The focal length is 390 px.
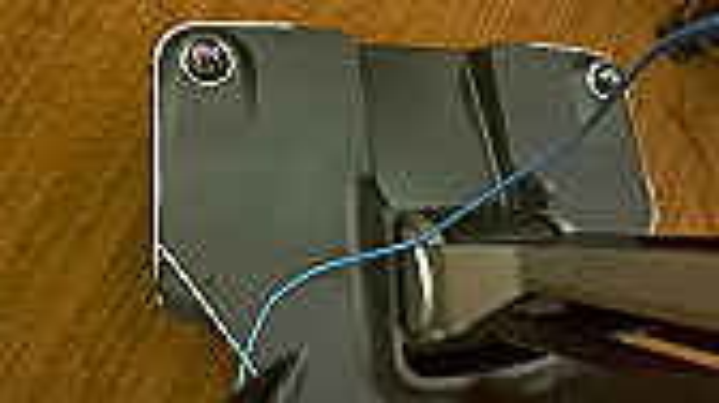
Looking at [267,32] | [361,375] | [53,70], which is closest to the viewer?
[361,375]

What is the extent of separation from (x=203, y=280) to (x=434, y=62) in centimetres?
40.6

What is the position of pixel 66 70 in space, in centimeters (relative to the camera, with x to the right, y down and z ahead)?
(-48.4, -21.6, 64.0)

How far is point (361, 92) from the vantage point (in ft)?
1.509

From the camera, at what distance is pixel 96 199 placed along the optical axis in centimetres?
63.4

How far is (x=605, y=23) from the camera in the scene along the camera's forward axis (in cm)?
95.0

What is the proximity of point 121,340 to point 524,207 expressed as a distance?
25.55 inches

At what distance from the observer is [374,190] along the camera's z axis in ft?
1.388

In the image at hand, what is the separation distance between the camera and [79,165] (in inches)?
24.87

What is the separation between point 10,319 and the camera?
0.595m

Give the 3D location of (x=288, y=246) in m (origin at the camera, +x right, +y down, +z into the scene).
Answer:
(-0.073, 0.046, 0.400)

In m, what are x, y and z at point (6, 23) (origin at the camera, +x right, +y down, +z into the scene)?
(-0.572, -0.289, 0.628)

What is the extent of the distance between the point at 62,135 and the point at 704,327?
0.803m

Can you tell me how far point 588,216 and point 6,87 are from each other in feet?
2.973

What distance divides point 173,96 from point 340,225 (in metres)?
0.220

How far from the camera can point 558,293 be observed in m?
0.246

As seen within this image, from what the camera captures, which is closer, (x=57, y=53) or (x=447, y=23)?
(x=57, y=53)

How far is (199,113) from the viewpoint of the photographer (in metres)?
0.409

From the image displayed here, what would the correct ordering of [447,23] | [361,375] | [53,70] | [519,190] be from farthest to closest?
[447,23], [53,70], [519,190], [361,375]

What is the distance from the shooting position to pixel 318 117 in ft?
1.446

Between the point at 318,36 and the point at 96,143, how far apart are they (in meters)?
0.438

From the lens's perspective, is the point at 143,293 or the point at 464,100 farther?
the point at 143,293

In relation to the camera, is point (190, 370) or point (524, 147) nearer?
point (524, 147)
